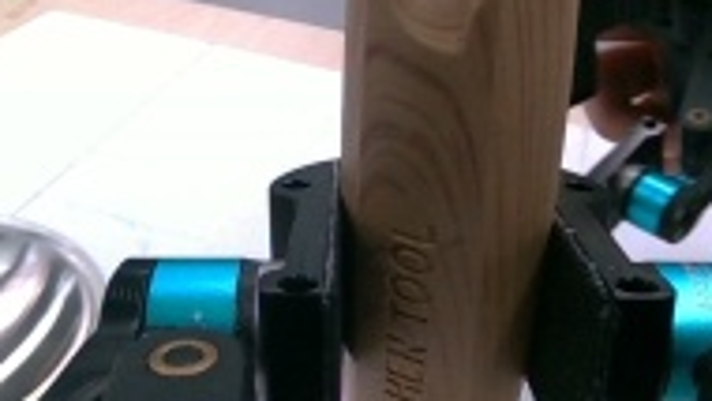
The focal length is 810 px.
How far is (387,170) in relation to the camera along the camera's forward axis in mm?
90

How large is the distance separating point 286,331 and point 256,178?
0.349 metres

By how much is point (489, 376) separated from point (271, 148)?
357 mm

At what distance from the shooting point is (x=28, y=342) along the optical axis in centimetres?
31.0

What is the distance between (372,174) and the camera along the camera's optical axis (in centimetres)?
9.1

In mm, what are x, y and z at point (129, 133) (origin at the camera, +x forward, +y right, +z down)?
(450, -126, -38)

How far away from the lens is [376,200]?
92 millimetres

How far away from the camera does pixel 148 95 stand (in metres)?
0.486

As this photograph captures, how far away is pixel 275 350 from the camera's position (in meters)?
0.079

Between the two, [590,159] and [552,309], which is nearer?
[552,309]

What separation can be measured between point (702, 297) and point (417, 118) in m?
0.034

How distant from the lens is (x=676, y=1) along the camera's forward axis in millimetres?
244

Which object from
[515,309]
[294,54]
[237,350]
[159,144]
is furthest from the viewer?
[294,54]

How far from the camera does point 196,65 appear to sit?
20.57 inches

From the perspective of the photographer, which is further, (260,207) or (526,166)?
(260,207)

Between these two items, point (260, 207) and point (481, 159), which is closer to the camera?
point (481, 159)

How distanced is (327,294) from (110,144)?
0.385 metres

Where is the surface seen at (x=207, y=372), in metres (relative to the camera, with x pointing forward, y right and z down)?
(0.070, -0.013, 0.015)

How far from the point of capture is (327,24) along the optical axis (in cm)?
213.7

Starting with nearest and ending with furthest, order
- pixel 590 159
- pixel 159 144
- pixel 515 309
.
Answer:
pixel 515 309, pixel 159 144, pixel 590 159

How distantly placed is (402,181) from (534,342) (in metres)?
0.027

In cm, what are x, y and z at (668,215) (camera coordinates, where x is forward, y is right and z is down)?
(20.9, 8.0, 0.4)

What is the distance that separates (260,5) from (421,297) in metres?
2.185
